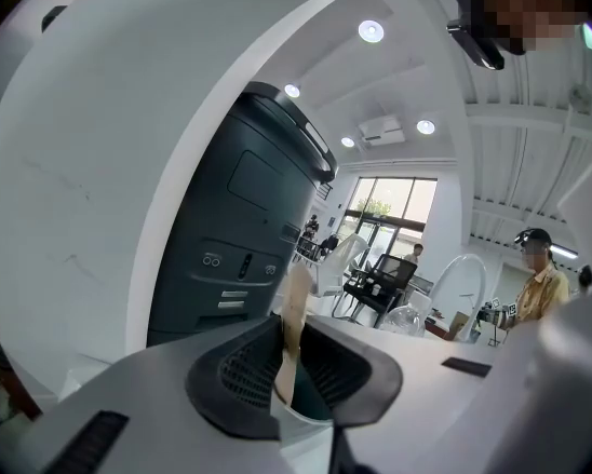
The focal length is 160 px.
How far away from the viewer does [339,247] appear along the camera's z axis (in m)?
1.139

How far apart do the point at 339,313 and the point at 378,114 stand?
5.392 meters

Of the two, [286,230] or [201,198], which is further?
[286,230]

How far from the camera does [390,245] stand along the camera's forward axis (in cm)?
472.5

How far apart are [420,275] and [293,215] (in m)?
4.727

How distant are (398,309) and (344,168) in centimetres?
714.2

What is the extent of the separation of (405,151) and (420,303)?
5987 mm

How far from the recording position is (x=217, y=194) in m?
0.359

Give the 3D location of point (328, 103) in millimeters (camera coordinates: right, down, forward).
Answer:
(1063, -4258, 4277)

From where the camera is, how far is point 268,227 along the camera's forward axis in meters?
0.500

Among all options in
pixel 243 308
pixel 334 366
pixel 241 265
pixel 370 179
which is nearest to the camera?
pixel 334 366

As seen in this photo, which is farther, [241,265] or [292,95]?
[292,95]

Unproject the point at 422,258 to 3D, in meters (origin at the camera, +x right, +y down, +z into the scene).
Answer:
(3.451, 0.587, 3.788)

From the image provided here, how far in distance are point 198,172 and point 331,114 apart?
6.106 meters

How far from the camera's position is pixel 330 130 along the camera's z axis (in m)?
5.365

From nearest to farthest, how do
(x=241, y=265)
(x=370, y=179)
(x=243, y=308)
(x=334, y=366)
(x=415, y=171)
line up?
(x=334, y=366) → (x=241, y=265) → (x=243, y=308) → (x=415, y=171) → (x=370, y=179)

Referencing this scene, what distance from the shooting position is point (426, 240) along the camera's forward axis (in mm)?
3850

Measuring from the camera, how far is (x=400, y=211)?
4.755 metres

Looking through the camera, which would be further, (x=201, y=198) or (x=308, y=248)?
(x=308, y=248)

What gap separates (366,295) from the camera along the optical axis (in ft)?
5.236

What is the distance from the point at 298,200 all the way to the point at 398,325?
18.64 inches

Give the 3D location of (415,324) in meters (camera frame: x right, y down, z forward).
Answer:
(0.160, 0.117, 0.175)

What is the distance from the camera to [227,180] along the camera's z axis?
1.197 ft
